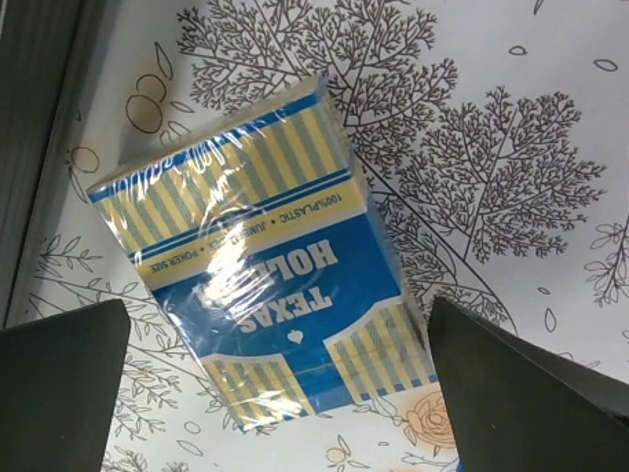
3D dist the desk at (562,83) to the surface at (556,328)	75 mm
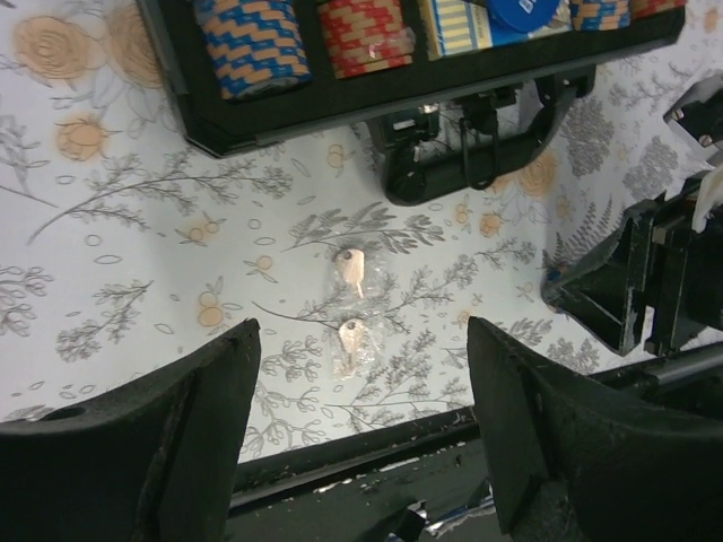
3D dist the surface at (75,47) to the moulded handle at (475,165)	219 mm
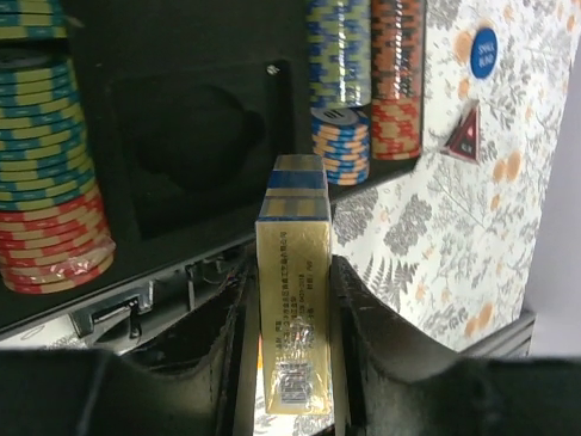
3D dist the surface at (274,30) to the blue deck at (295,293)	138 mm
